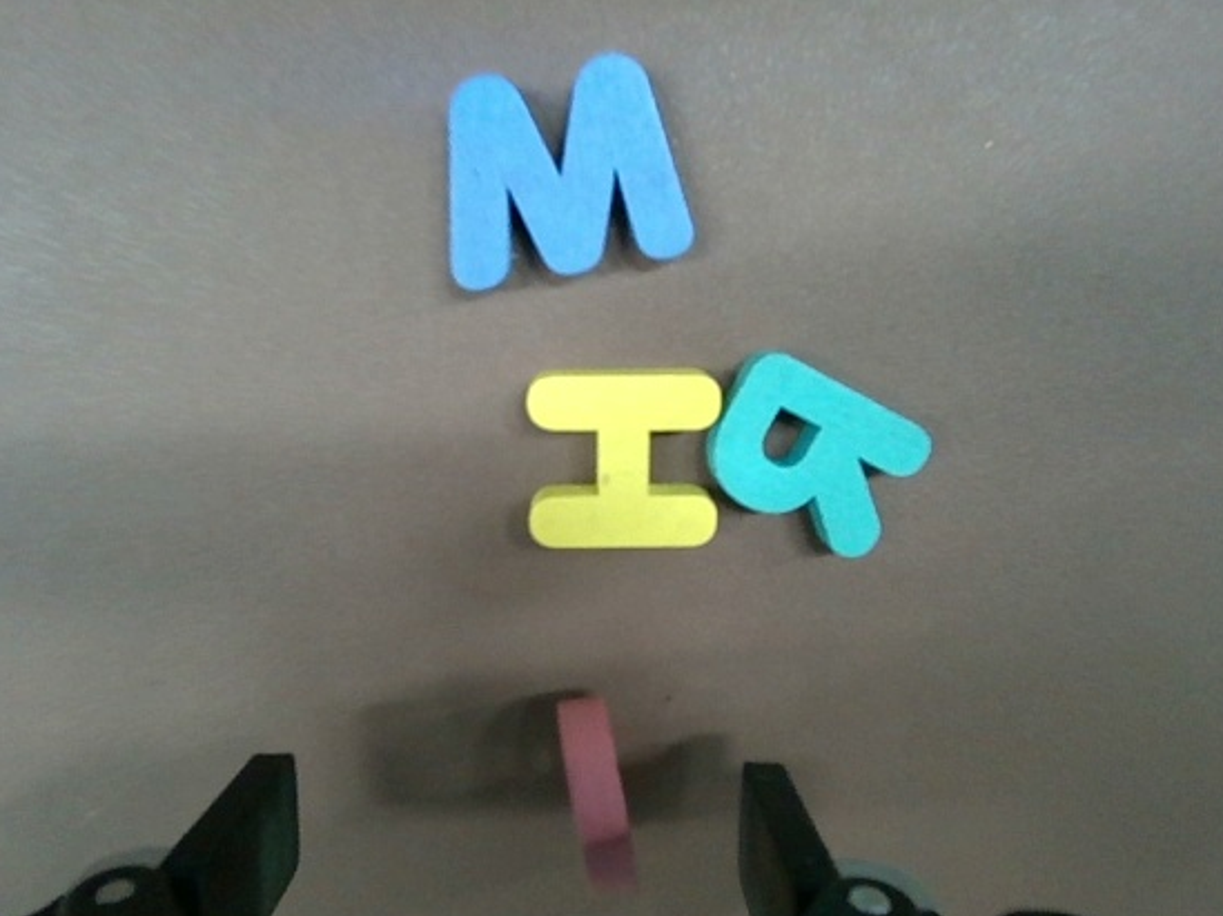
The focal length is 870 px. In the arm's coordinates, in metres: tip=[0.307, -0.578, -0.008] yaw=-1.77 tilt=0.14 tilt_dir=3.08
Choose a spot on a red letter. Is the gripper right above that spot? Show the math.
Red letter: pixel (593, 790)
Spot straight below the gripper: (518, 808)
Error right in the image ≈ 0.014 m
Error up in the image ≈ 0.016 m
Image right, in the arm's axes = (cos(yaw), sin(yaw)) = (cos(-1.77), sin(-1.77)) = (-0.198, -0.980)
Image up, in the arm's axes = (-sin(yaw), cos(yaw)) = (0.980, -0.198)
Move = error right × image right + error up × image up = 0.014 × (-0.198, -0.980) + 0.016 × (0.980, -0.198) = (0.013, -0.017) m
Target = tip + move = (0.307, -0.578) + (0.013, -0.017) = (0.320, -0.595) m
Length of the move = √(0.013² + (-0.017)²) = 0.021 m
Lined up (within 0.02 m)? 0.021 ≥ 0.02, so no
